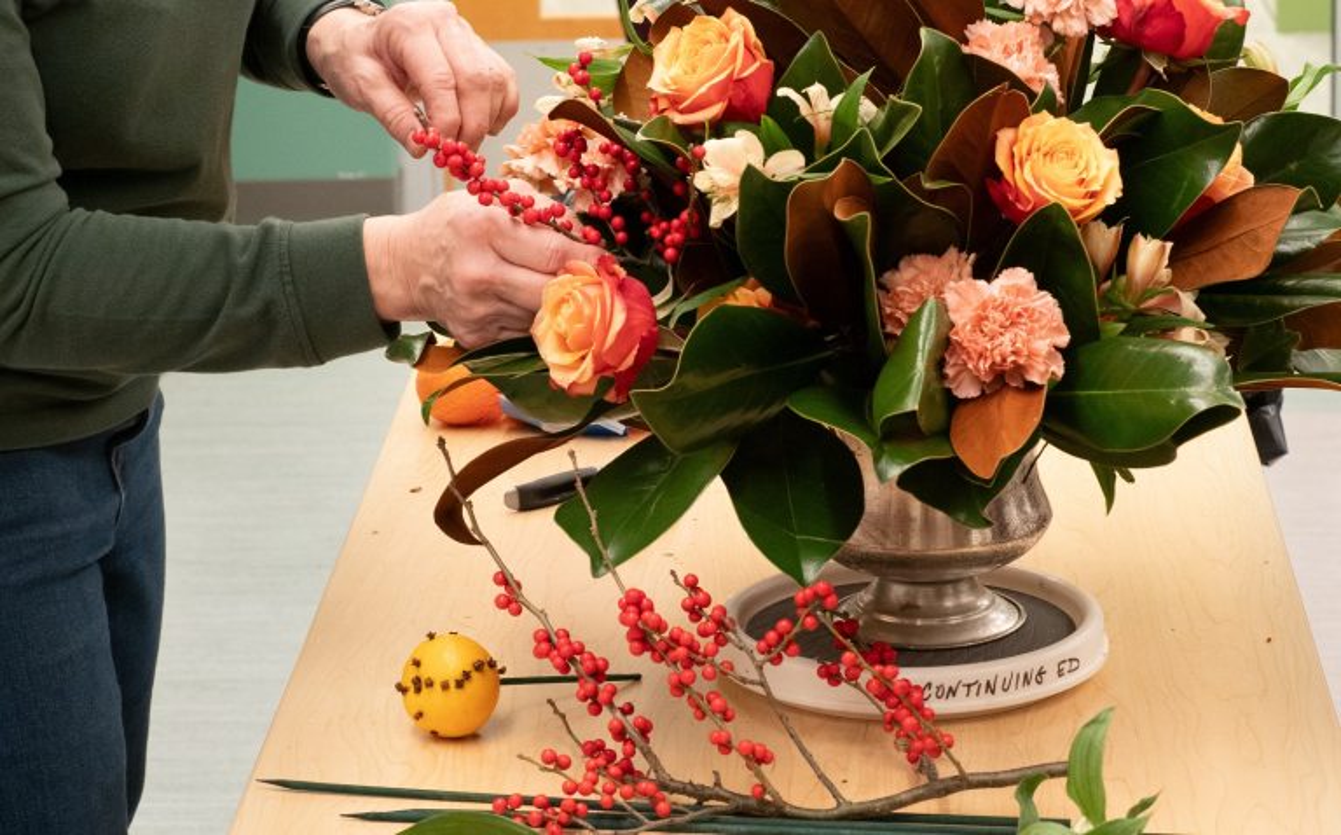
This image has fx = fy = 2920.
If you measured the peach carnation at pixel (557, 168) with a tape, what would you get along its longest side, in meters? Approx. 0.09 m.
More than 0.22 m wide: is that true of the silver pedestal vase at pixel (940, 563)? Yes or no? No.
0.19 m of clearance, enough for the glossy green leaf at pixel (1139, 395)? Yes or no? Yes.
Could a parallel gripper set to 0.1 m close around the orange fruit at pixel (449, 685)? Yes or no? Yes.
Let me know whether the pink carnation at pixel (1003, 334) exceeds 0.1 m in width. Yes or no? No.
